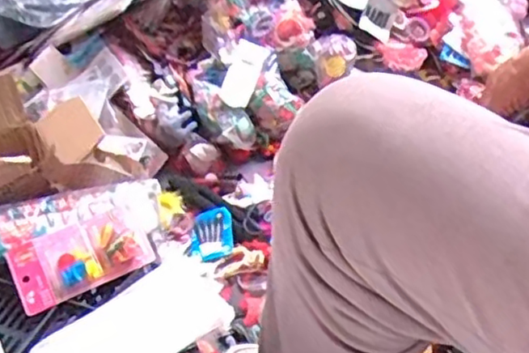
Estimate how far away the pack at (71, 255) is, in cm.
67.1
